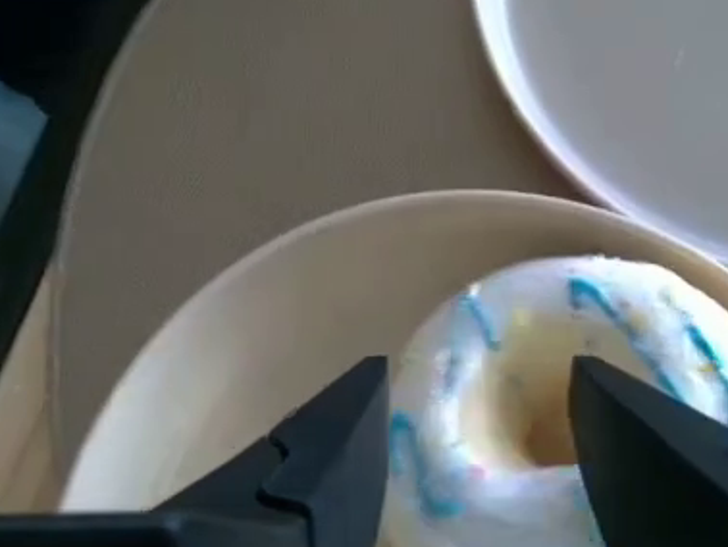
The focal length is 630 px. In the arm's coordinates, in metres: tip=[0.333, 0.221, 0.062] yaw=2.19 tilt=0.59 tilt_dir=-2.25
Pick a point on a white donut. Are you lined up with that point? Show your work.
White donut: at (482, 524)
Where the gripper would land: (495, 383)
Error right in the picture ≈ -0.002 m
Error up in the picture ≈ -0.025 m
Picture right, in the arm's axes = (cos(yaw), sin(yaw)) = (cos(2.19), sin(2.19)) = (-0.580, 0.814)
Picture up, in the arm's axes = (-sin(yaw), cos(yaw)) = (-0.814, -0.580)
Move = error right * picture right + error up * picture up = -0.002 * (-0.580, 0.814) + (-0.025) * (-0.814, -0.580) = (0.022, 0.013) m
Goal = tip + move = (0.333, 0.221) + (0.022, 0.013) = (0.355, 0.234) m
Distance to move = sqrt(0.022^2 + 0.013^2) = 0.026 m
Lined up (within 0.02 m)? 0.026 >= 0.02, so no
